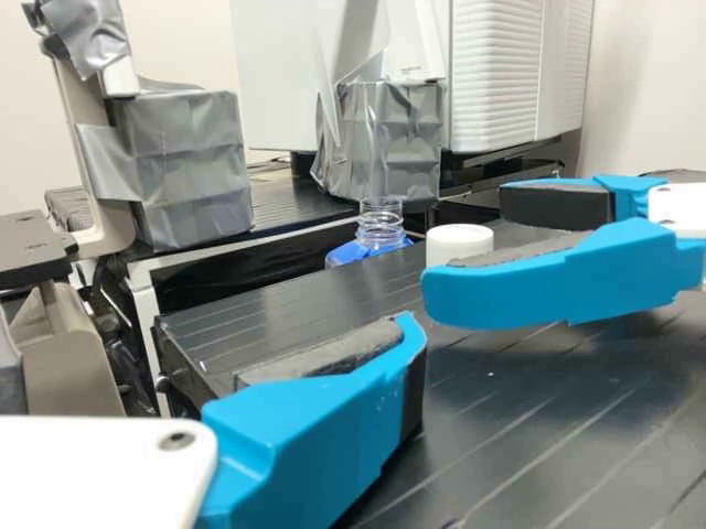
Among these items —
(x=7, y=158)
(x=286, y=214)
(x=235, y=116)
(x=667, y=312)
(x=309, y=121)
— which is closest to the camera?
(x=667, y=312)

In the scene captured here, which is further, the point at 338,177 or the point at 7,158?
the point at 7,158

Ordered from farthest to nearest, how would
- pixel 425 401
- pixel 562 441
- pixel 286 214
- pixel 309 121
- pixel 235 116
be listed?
pixel 309 121 > pixel 286 214 > pixel 235 116 > pixel 425 401 > pixel 562 441

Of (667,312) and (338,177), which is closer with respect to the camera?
(667,312)

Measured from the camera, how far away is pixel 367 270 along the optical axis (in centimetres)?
31.2

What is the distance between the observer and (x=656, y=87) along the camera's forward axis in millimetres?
668

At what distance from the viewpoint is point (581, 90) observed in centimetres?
71.9

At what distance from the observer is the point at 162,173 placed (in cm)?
36.0

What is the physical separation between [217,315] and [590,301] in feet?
0.59

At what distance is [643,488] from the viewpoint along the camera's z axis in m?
0.13

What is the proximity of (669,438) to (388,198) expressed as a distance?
0.905 feet

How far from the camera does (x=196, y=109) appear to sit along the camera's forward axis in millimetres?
366

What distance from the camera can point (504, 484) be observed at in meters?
0.14

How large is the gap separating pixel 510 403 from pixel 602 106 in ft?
2.31

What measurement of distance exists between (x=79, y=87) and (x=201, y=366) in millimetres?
236

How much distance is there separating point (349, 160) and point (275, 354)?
30.7 centimetres

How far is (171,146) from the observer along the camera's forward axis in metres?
0.36

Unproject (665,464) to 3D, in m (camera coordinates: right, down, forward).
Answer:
(0.089, 0.057, 0.139)

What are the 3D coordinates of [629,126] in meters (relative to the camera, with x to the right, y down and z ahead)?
(0.400, -0.202, 0.706)

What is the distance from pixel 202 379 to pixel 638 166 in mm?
721

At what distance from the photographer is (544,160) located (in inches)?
28.54

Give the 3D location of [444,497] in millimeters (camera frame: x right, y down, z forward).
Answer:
(25, 64, 132)

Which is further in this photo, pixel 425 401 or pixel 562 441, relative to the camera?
pixel 425 401
